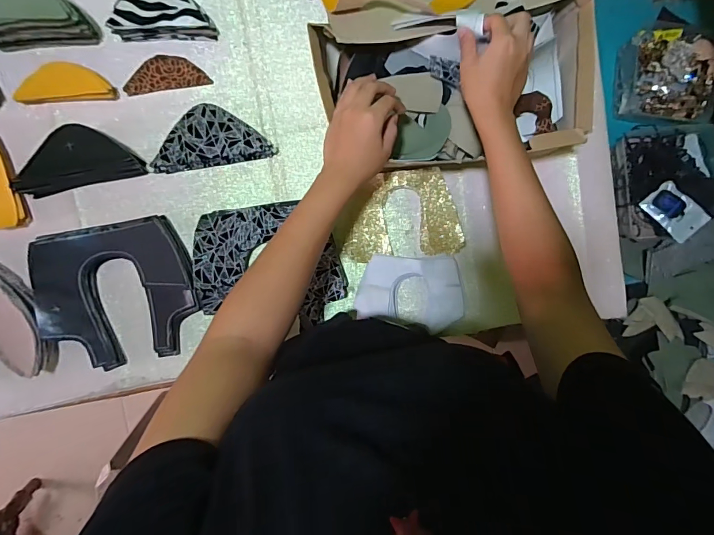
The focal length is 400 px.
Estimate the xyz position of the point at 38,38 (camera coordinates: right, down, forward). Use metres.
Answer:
(-0.392, -0.287, 0.549)

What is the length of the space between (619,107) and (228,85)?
2.212 ft

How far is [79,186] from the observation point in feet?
1.907

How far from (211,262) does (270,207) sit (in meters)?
0.107

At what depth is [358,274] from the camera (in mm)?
596

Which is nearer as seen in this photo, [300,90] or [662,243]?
[300,90]

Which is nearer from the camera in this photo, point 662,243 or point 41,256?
point 41,256

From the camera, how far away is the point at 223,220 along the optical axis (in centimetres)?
56.1

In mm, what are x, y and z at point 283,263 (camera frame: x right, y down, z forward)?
(-71, -4, 410)

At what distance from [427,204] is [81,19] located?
48.5cm

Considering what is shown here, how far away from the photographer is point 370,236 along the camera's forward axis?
58.8 centimetres

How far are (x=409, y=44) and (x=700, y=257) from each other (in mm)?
669

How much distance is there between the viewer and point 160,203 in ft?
1.927

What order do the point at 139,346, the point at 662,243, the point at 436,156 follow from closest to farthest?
the point at 436,156
the point at 139,346
the point at 662,243

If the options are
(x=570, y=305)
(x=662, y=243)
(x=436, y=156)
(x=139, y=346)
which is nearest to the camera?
(x=570, y=305)

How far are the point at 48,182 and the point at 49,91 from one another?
11.5cm

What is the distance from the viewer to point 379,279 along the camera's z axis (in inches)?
22.69

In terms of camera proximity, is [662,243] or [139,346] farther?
[662,243]

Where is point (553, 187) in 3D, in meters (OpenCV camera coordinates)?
(0.312, -0.126, 0.602)

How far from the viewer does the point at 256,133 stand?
1.871ft

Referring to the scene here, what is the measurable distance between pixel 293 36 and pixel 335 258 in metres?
0.317

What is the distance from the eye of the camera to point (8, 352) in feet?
1.823

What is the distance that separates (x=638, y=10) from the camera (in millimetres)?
711
